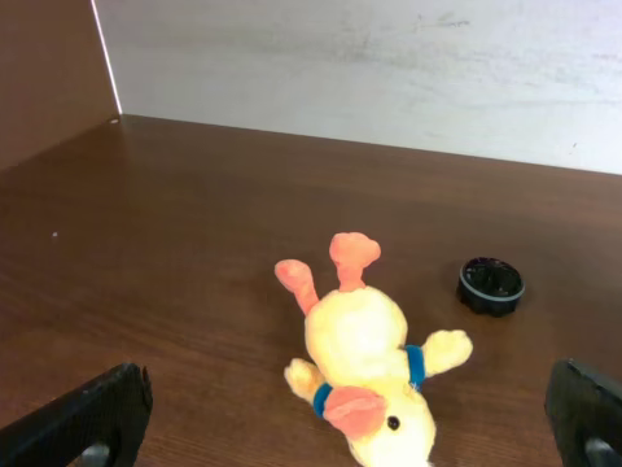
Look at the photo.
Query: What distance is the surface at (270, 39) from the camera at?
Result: The estimated depth of the surface at (270, 39) from the camera is 23.5 in.
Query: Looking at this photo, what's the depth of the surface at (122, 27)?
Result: The distance between the lens and the surface at (122, 27) is 26.0 in.
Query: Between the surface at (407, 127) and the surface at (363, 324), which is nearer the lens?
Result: Of the surface at (407, 127) and the surface at (363, 324), the one nearer the lens is the surface at (363, 324).
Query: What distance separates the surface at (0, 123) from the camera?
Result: The camera is separated from the surface at (0, 123) by 22.3 in.
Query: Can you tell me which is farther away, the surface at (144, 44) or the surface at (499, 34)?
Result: Of the two, the surface at (144, 44) and the surface at (499, 34), the farther is the surface at (144, 44).
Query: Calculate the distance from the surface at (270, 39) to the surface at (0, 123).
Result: The actual distance between the surface at (270, 39) and the surface at (0, 123) is close to 14.2 in.
